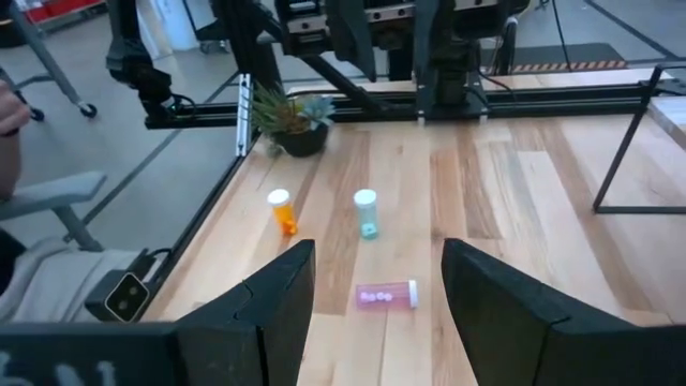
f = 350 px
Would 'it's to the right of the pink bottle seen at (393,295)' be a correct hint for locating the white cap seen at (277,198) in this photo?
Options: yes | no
no
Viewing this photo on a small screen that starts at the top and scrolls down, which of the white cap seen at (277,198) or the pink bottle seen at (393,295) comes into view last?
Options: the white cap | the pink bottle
the pink bottle
